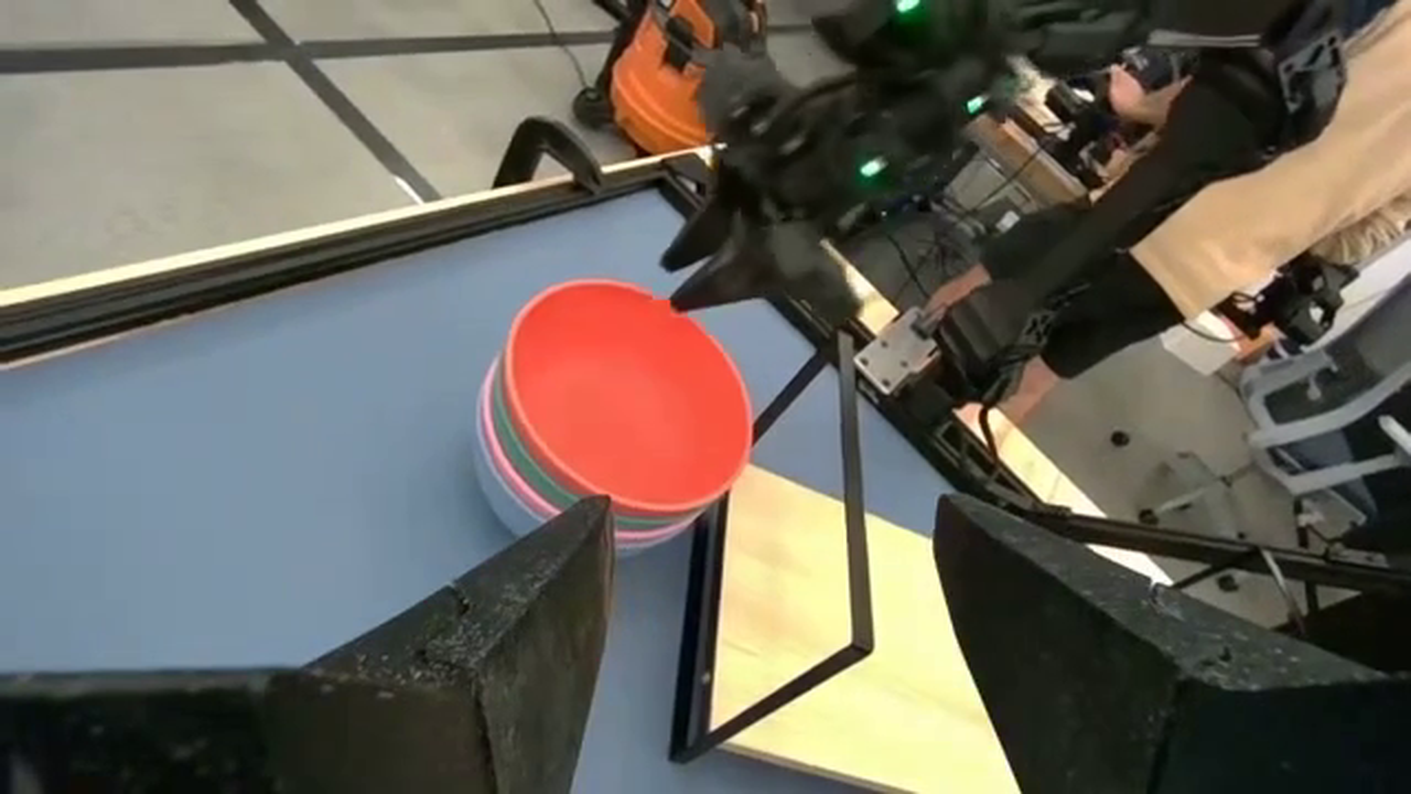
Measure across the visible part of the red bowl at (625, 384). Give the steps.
Actual size ~ 15.1 cm
Edge pixels: (515, 323), (738, 477)
Apparent size = sqrt((738 - 515)**2 + (477 - 323)**2) = 271 px
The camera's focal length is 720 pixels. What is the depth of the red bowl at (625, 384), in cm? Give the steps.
Distance = focal length * actual size / apparent size = 720 * 15.1 / 271 = 40.1 cm
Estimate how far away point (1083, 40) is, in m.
0.343
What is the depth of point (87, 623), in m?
0.300
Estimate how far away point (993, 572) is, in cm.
8.8
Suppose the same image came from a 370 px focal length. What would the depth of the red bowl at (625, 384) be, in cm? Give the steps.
Distance = focal length * actual size / apparent size = 370 * 15.1 / 271 = 20.6 cm
